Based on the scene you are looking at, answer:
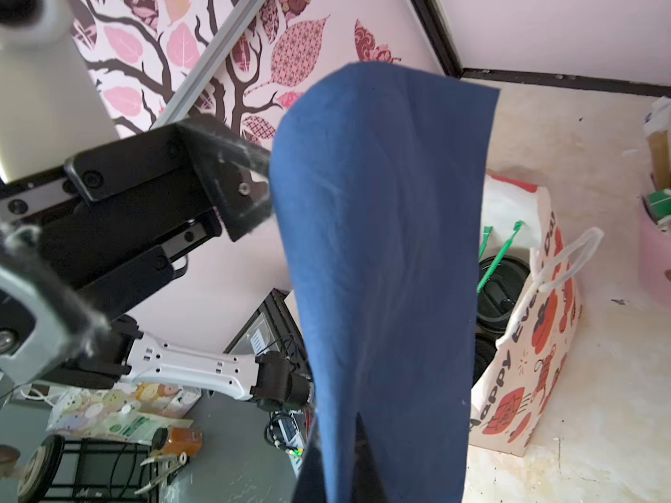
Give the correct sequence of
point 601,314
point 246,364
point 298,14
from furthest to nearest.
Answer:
point 298,14, point 246,364, point 601,314

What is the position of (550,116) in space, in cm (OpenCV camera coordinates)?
(39.8, -23.4, 57.8)

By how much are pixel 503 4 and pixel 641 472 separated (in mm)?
716

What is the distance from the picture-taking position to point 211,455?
29.41 inches

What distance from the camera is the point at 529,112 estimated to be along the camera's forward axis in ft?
2.007

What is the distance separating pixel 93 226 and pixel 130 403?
807mm

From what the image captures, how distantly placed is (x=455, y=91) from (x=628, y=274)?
470mm

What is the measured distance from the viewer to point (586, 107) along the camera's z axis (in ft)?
1.775

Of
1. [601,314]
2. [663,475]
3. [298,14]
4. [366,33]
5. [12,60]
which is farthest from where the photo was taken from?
[366,33]

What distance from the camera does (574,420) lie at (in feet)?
1.244

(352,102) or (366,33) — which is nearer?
(352,102)

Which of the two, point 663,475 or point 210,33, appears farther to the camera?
point 210,33

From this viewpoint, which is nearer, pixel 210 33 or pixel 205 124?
pixel 205 124

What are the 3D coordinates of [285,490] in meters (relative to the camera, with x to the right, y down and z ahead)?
(-0.092, 0.409, 0.583)

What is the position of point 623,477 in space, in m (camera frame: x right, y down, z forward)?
(0.306, 0.225, 0.336)

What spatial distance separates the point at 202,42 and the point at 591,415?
799 mm

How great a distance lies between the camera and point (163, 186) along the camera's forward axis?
0.559 ft

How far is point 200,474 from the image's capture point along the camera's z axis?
2.434ft

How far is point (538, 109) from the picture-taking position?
0.601 m

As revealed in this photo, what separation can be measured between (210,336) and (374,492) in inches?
35.35

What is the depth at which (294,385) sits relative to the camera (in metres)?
0.562

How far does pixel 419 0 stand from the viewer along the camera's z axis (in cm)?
69.9

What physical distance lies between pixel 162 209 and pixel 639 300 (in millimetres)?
524
